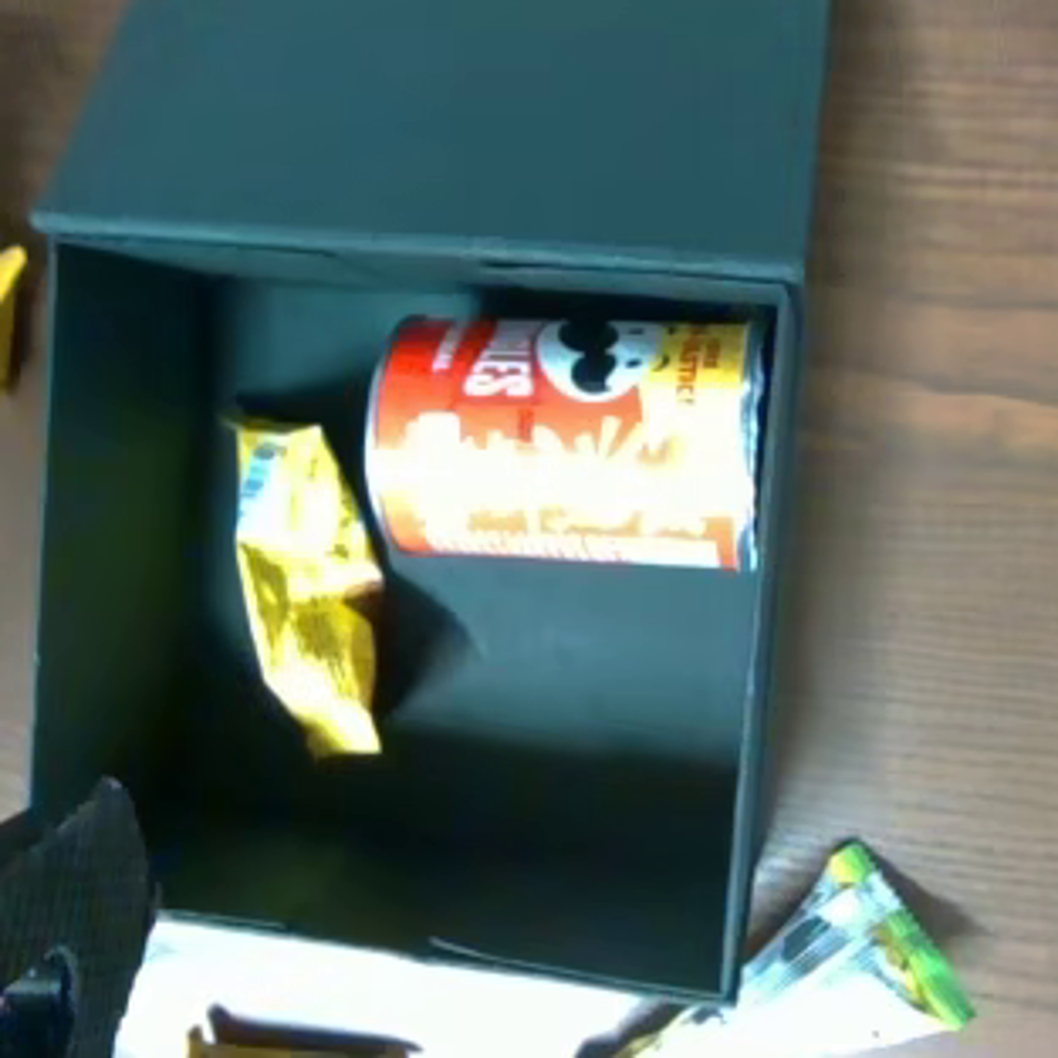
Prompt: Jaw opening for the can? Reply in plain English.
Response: 64 millimetres wide.

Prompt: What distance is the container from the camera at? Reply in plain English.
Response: Somewhere near 306 millimetres.

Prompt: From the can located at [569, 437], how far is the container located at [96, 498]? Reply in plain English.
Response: Roughly 139 millimetres.

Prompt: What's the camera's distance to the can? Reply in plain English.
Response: Approximately 278 millimetres.

